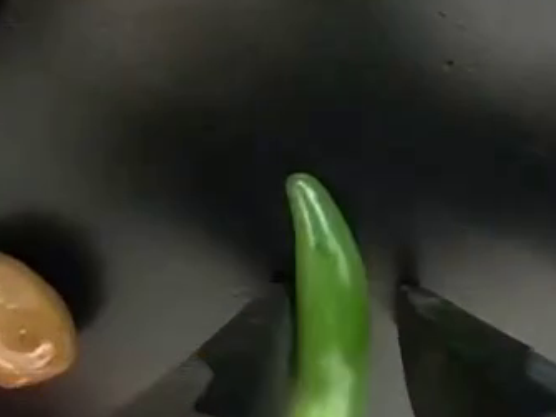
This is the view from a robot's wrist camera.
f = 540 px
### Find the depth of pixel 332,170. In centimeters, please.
Estimated at 10.5 centimeters.

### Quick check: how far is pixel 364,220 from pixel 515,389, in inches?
They're about 2.0 inches apart.

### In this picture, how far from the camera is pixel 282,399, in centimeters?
Depth: 9.4 centimeters.

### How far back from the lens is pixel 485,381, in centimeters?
About 6.6 centimeters from the camera.

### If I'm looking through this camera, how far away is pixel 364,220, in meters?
Roughly 0.108 meters from the viewpoint.

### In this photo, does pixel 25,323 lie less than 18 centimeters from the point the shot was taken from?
yes

